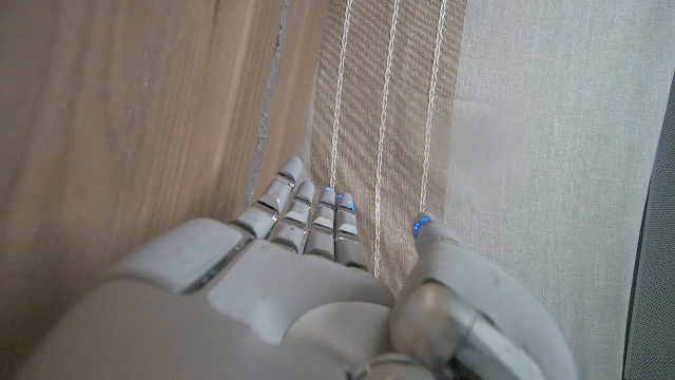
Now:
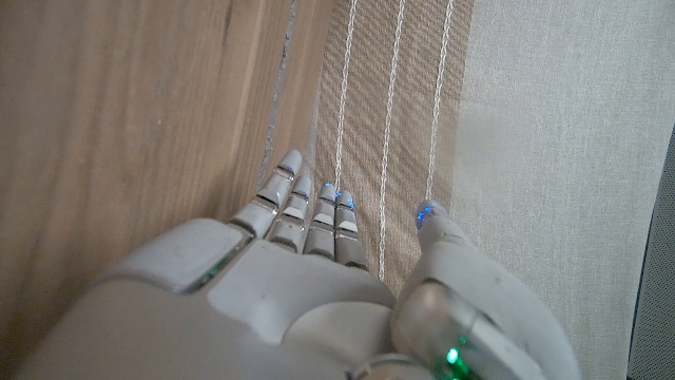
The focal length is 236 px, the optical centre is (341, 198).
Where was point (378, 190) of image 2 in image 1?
[371, 187]
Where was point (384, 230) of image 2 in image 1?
[379, 227]
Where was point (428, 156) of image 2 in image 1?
[423, 154]
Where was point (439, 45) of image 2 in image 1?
[433, 45]
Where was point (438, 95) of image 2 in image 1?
[432, 94]
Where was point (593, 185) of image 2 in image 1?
[585, 182]
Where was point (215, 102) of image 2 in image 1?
[205, 77]
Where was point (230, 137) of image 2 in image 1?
[221, 116]
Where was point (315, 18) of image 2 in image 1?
[311, 14]
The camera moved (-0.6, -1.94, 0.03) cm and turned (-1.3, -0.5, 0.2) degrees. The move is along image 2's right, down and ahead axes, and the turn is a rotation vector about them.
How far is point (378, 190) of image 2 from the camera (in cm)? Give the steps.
Same point in image 1: (371, 187)
Lens distortion: small
With the camera's turn undone = (371, 187) rotated by (1.3, 0.5, -0.2) degrees = (373, 182)
Parallax in y = 182 − 190 = -8 px, too small to triangulate
Estimated depth ≈ 54.1 cm
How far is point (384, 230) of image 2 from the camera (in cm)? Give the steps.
Same point in image 1: (379, 227)
Lens distortion: small
With the camera's turn undone = (379, 227) rotated by (1.3, 0.5, -0.2) degrees = (381, 221)
Parallax in y = 221 − 230 = -9 px, too small to triangulate
Estimated depth ≈ 54.2 cm
